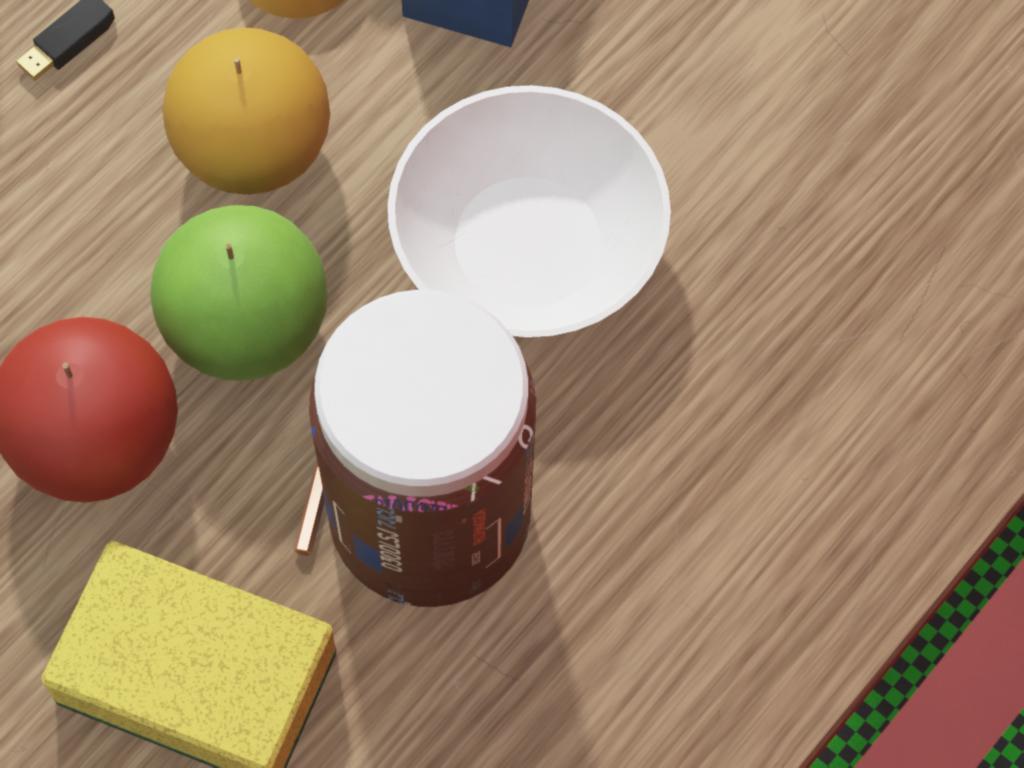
What's the depth to the sponge near [189, 662]? I need it in cm. Roughly is fine. Just the number.
91

Okay, the jar near [425, 446] versus the plug near [67, 37]: which one's closer to the camera?
jar

What distance is the point at [406, 376] from the camera at? I need it in cm. Roughly is fine. Just the number.
84

Depth reading at the point at [616, 182]? I need it in cm. Roughly is fine. Just the number.
102

I want to know how far the point at [403, 355] is from the camera. I need it in cm. Roughly is fine. Just the number.
85

How far away does the point at [404, 653] sit from the point where this was shot? I need it in cm. Roughly is fine. Just the number.
95

